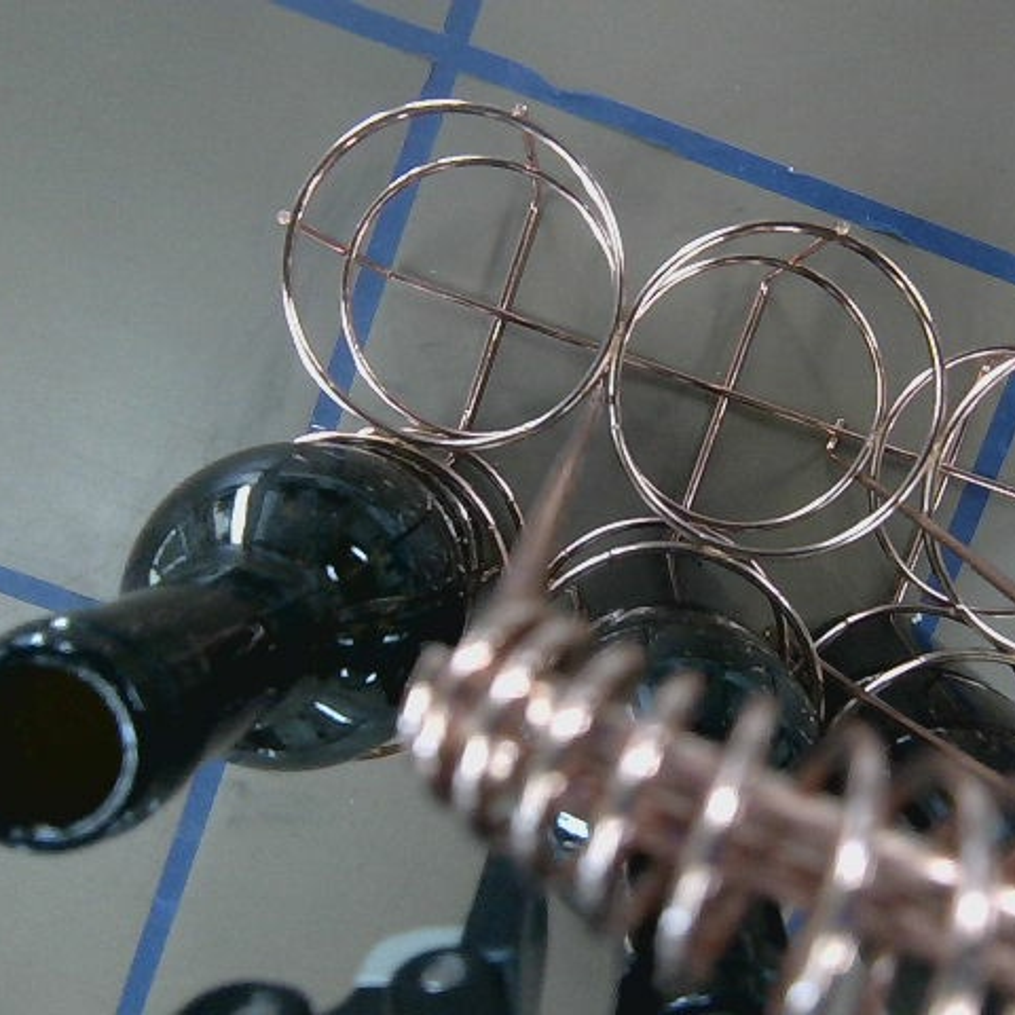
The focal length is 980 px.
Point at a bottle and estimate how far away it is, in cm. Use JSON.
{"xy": [288, 582], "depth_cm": 18.4}
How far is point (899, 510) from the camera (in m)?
0.359
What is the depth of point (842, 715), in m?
0.271
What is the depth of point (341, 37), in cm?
34.5
